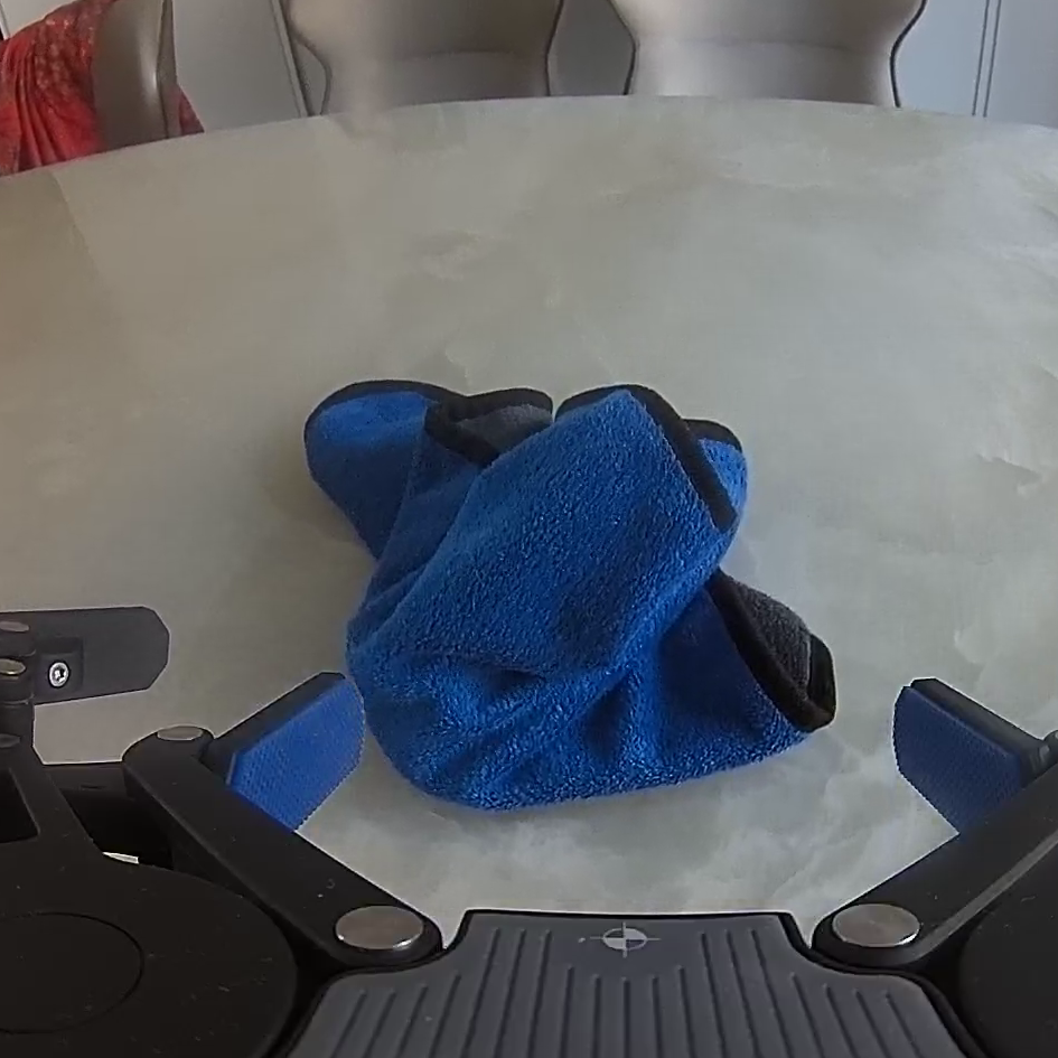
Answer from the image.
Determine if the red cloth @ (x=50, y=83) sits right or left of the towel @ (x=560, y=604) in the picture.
left
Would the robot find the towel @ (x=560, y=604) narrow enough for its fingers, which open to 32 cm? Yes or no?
Yes
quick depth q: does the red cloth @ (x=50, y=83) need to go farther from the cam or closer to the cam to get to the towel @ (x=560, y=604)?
closer
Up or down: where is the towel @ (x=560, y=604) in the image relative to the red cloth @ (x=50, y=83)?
down
